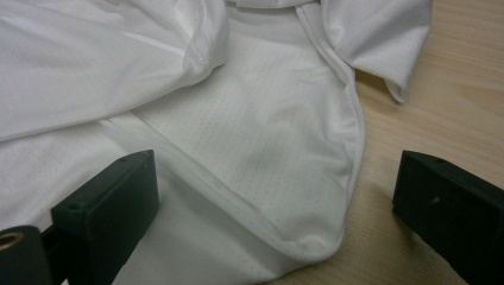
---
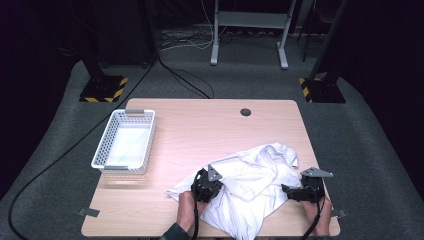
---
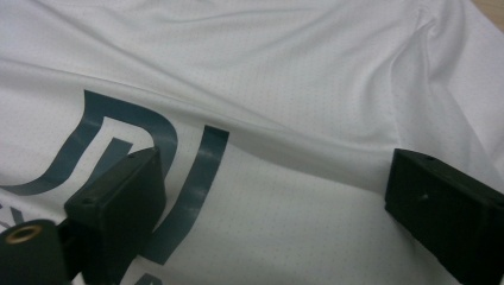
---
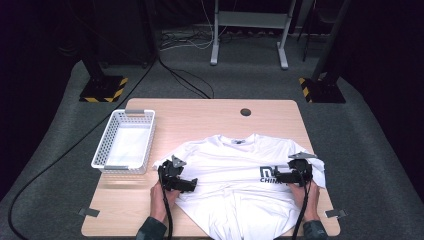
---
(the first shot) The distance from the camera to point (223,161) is 10.0 cm.
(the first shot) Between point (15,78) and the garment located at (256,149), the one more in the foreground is the garment located at (256,149).
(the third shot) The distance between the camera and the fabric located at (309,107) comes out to 13.7 cm.
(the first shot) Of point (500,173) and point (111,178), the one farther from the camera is point (500,173).
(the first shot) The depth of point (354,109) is 10.5 cm.
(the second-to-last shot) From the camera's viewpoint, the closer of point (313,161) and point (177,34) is point (313,161).
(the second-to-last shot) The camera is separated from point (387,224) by 9.7 cm.
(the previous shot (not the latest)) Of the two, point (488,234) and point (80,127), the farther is point (80,127).
